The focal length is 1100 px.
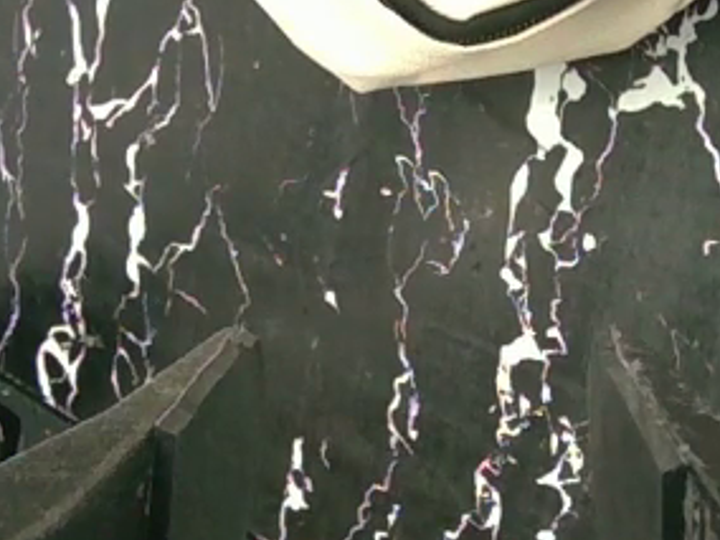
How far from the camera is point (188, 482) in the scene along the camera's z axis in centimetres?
10.9

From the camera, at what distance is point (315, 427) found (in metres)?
0.378

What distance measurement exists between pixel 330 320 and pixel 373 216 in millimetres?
41

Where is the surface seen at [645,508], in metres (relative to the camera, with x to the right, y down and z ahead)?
(0.026, 0.021, 0.097)

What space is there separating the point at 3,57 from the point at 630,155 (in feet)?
0.933

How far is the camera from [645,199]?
288 millimetres

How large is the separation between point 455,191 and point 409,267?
1.17 inches

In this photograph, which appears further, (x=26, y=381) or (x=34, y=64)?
(x=26, y=381)

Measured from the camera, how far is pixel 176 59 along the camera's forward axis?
39.9 centimetres

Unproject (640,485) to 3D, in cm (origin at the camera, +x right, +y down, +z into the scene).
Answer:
(2.6, 2.0, 9.8)

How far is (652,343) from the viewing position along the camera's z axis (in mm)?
292

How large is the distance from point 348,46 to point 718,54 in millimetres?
94

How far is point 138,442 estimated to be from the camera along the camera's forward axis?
10.2 cm

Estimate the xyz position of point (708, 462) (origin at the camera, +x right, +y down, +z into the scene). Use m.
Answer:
(0.030, 0.016, 0.092)

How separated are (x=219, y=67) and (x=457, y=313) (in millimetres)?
125

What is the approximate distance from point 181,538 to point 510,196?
22.2 cm

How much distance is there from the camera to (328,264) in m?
0.364

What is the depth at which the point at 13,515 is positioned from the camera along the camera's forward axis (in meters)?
0.086

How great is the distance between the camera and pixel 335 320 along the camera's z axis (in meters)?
0.365
